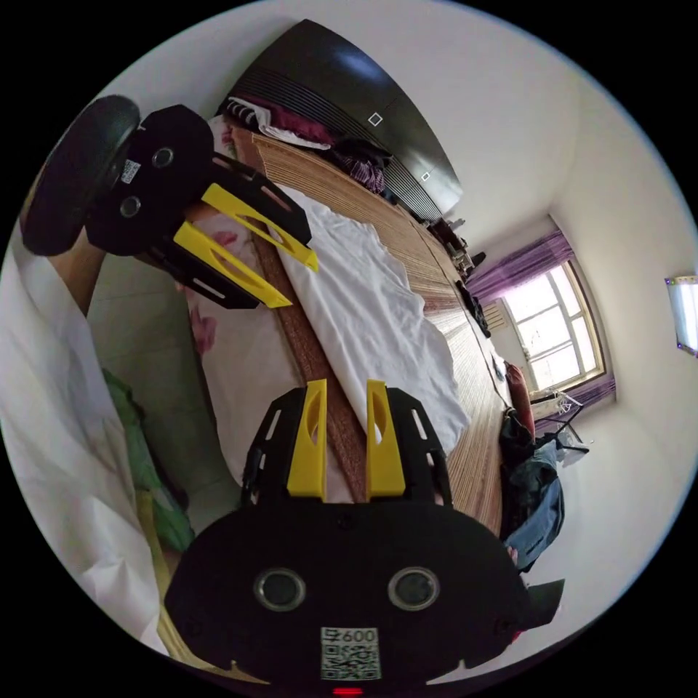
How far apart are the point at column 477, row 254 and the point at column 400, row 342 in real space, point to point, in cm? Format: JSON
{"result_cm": 540.8}
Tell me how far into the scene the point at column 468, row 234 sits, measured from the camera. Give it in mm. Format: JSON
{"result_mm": 3122}
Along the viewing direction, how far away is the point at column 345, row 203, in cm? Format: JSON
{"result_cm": 64.8}
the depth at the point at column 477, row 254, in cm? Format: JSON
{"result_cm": 410.6}
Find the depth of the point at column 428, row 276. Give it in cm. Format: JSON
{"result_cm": 98.9}
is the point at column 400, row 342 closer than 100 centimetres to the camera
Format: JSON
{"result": true}
